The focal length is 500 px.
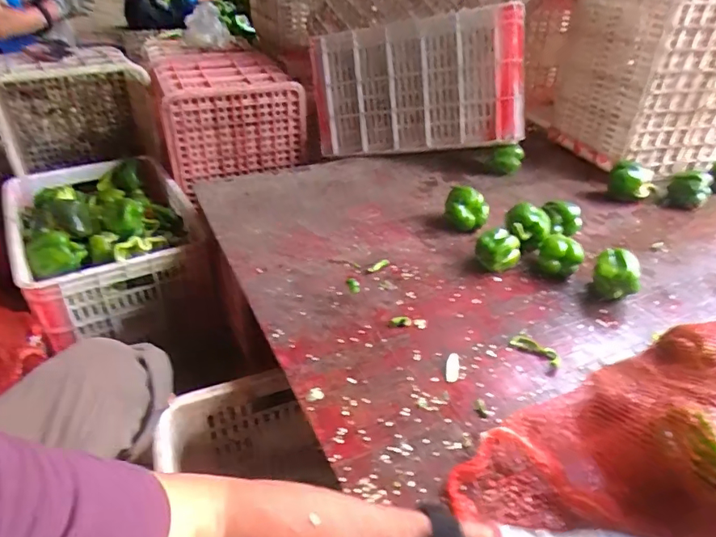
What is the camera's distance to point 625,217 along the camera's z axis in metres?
1.044

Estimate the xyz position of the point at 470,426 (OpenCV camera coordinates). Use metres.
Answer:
(0.135, 0.190, 0.598)

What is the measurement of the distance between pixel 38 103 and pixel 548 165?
5.406ft

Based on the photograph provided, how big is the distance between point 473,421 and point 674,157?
0.947 meters

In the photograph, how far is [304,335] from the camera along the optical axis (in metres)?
0.731

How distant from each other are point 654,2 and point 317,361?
1.087 meters

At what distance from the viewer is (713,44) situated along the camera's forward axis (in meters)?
1.038

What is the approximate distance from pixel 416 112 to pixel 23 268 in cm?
90.7

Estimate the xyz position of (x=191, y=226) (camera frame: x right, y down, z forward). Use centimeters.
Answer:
(-41.9, -10.6, 125.1)

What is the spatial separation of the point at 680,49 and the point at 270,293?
0.966m

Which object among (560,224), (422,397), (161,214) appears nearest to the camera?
(422,397)

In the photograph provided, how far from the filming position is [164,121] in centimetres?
135.2

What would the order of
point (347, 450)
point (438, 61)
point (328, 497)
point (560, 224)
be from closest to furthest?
point (328, 497) < point (347, 450) < point (560, 224) < point (438, 61)

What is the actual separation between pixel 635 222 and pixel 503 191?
312mm

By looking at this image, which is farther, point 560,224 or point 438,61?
point 438,61

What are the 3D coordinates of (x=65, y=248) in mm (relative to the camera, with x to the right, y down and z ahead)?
(-623, -42, 1063)

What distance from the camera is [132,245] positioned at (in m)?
1.047

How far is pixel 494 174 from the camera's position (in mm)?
1202

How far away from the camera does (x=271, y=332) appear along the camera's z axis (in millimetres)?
726

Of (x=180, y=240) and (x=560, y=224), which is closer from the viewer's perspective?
(x=560, y=224)

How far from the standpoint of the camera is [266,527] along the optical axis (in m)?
0.318

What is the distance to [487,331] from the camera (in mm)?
746

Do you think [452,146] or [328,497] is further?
[452,146]
